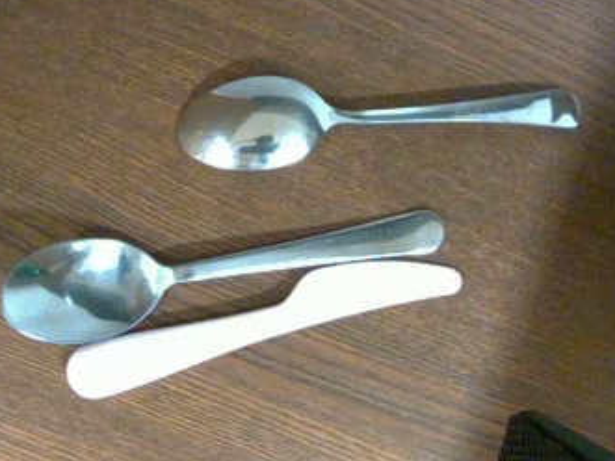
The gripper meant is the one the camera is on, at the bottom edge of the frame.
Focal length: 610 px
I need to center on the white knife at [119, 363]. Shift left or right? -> left
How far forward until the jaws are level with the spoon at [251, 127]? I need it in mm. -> 188 mm
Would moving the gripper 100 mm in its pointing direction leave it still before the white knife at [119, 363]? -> yep
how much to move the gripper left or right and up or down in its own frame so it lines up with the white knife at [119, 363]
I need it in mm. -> left: 41 mm, then down: 86 mm
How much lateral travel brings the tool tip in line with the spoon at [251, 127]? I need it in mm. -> right: 14 mm
